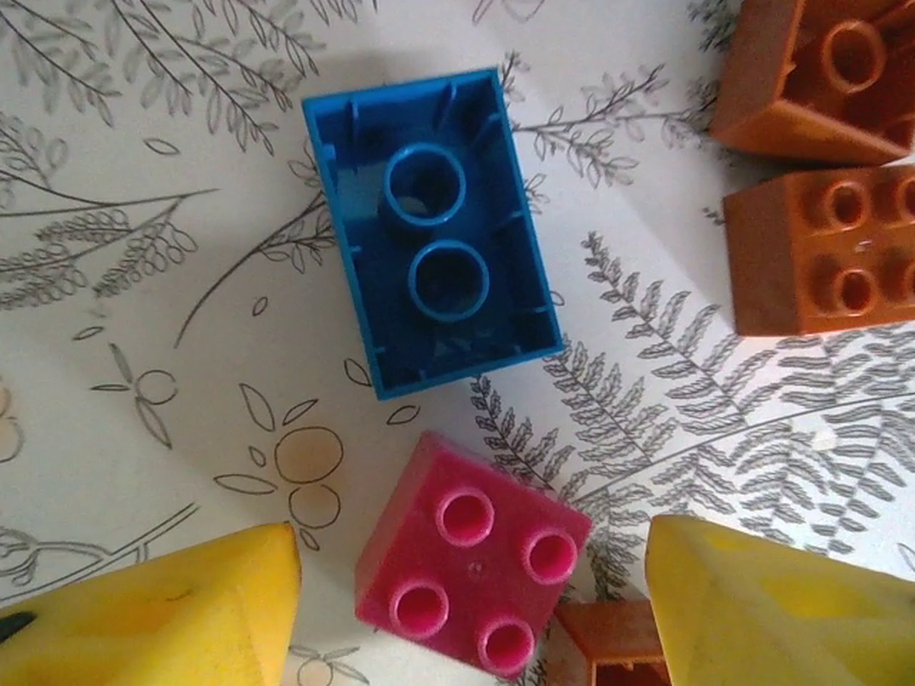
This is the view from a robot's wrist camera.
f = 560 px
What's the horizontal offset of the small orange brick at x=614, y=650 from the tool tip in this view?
2.5 cm to the right

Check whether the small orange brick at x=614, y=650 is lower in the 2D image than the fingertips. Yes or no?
yes

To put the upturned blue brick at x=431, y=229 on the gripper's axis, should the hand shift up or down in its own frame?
up

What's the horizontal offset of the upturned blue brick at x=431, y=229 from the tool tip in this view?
0.7 cm to the left

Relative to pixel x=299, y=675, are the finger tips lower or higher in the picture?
higher

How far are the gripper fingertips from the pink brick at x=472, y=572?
0.4 cm

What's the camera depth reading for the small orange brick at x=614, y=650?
9.7 cm

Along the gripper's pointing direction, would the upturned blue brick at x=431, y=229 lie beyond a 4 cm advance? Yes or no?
no

